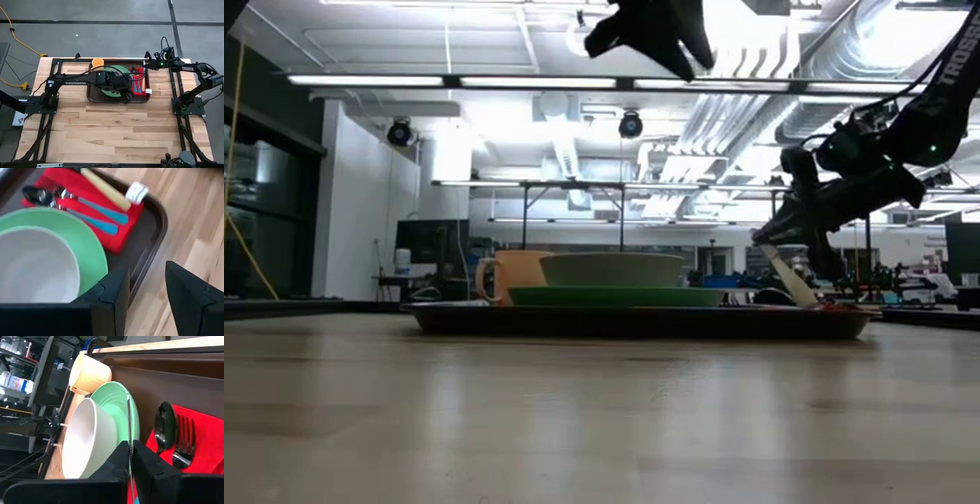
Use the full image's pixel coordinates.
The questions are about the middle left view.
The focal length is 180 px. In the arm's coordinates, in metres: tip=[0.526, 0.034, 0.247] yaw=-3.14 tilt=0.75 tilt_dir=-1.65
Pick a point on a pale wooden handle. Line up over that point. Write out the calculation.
Pale wooden handle: pixel (104, 188)
Going straight down, the gripper lands at: (130, 299)
Offset right in the picture: about -0.059 m
Offset up in the picture: about 0.217 m
Picture right, in the arm's axes = (cos(yaw), sin(yaw)) = (cos(-3.14), sin(-3.14)) = (-1.000, -0.002)
Picture up, in the arm's axes = (-sin(yaw), cos(yaw)) = (0.002, -1.000)
Move = offset right * picture right + offset up * picture up = -0.059 * (-1.000, -0.002) + 0.217 * (0.002, -1.000) = (0.059, -0.217) m
Goal = tip + move = (0.526, 0.034) + (0.059, -0.217) = (0.585, -0.183) m
Length of the move = sqrt(0.059^2 + (-0.217)^2) = 0.225 m
Lined up before the move (within 0.02 m)? 0.225 >= 0.02, so no
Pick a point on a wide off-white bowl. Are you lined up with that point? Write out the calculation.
Wide off-white bowl: pixel (18, 271)
Going straight down, the gripper lands at: (130, 299)
Offset right in the picture: about -0.199 m
Offset up in the picture: about 0.042 m
Picture right, in the arm's axes = (cos(yaw), sin(yaw)) = (cos(-3.14), sin(-3.14)) = (-1.000, -0.002)
Picture up, in the arm's axes = (-sin(yaw), cos(yaw)) = (0.002, -1.000)
Move = offset right * picture right + offset up * picture up = -0.199 * (-1.000, -0.002) + 0.042 * (0.002, -1.000) = (0.199, -0.042) m
Goal = tip + move = (0.526, 0.034) + (0.199, -0.042) = (0.725, -0.008) m
Length of the move = sqrt(0.199^2 + (-0.042)^2) = 0.203 m
Lined up (within 0.02 m)? 0.203 >= 0.02, so no
